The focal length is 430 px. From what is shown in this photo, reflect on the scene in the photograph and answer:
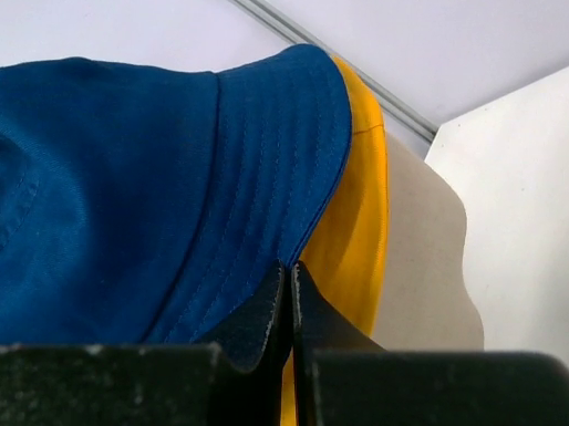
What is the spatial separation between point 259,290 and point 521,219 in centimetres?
54.4

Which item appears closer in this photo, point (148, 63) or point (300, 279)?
point (300, 279)

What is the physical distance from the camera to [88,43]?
0.775 m

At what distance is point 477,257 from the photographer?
0.596 meters

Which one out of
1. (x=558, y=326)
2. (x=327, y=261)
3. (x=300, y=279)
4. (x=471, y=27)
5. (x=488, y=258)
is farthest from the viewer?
(x=471, y=27)

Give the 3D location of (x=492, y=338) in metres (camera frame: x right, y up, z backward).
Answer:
(0.245, -0.147, -0.499)

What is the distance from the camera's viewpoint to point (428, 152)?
90.8cm

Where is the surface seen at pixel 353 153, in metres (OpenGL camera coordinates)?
(0.025, 0.022, -0.156)

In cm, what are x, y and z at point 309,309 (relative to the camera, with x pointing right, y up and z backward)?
(0.6, -2.2, -10.1)

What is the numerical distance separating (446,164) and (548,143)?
230 mm

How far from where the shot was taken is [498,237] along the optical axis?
0.580 meters

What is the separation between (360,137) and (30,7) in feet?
2.700

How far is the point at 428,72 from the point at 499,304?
48.6 cm

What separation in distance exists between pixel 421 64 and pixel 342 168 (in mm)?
750

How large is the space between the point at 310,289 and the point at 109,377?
0.285 feet

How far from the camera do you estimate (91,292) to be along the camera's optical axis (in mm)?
155

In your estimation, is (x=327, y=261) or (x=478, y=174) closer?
(x=327, y=261)

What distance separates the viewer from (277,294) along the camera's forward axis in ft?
0.365

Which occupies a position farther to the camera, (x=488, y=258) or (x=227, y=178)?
(x=488, y=258)

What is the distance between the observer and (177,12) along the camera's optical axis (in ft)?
2.721

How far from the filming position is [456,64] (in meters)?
0.769

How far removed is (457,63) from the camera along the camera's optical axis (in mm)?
765

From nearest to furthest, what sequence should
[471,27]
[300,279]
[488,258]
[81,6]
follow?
[300,279]
[488,258]
[471,27]
[81,6]
